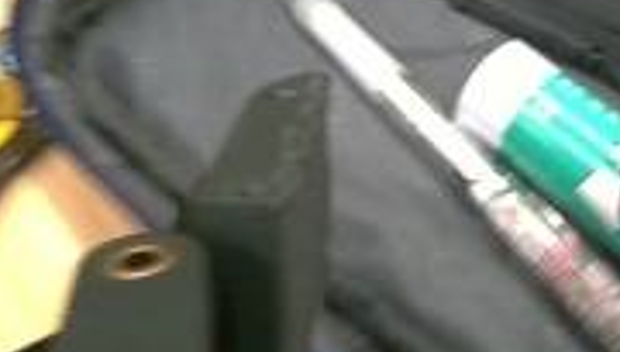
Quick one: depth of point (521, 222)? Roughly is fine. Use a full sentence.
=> Measured from the camera, point (521, 222) is 172 millimeters away.
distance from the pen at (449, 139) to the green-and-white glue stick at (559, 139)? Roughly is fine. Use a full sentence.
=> The estimated distance from the green-and-white glue stick at (559, 139) to the pen at (449, 139) is 29 millimeters.
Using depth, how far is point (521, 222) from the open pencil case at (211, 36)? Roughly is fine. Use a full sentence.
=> From point (521, 222) to the open pencil case at (211, 36) it is 98 millimeters.
